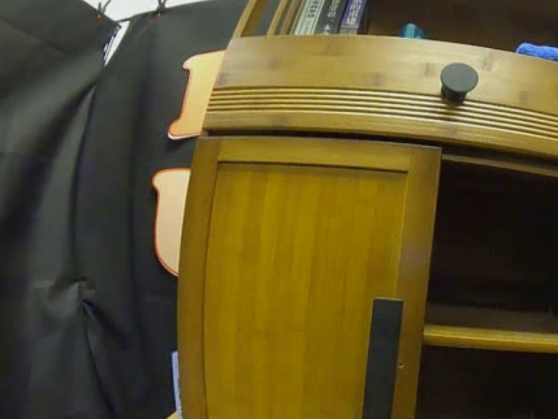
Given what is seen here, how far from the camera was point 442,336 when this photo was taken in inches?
15.57

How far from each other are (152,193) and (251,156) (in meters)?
0.738

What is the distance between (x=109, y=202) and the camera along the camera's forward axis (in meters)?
1.139

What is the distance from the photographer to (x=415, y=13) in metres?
0.820

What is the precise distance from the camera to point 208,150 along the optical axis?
1.571ft

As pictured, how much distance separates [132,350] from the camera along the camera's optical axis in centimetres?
112.5

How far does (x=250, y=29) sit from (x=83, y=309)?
0.902 m

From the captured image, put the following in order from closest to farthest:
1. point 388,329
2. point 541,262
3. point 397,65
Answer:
point 388,329, point 397,65, point 541,262

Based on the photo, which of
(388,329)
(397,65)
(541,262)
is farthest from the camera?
(541,262)

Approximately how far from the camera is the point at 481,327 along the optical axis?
0.449 metres

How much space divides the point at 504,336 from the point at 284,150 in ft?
1.136

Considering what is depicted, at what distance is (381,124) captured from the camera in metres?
0.428

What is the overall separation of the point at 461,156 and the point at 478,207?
344 mm

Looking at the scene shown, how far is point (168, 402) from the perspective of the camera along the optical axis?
109.1cm

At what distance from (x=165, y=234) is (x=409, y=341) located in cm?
84.6

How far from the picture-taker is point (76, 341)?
1.009m

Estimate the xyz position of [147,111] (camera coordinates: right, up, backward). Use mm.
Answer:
(-403, 334, -1164)

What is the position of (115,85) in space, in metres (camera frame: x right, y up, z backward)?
(-0.542, 0.453, -1.193)

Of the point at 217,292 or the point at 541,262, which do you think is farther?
the point at 541,262

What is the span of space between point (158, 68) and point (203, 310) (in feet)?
3.285

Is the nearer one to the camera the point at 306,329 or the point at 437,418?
the point at 306,329

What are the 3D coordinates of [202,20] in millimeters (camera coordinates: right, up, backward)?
(-294, 673, -1182)
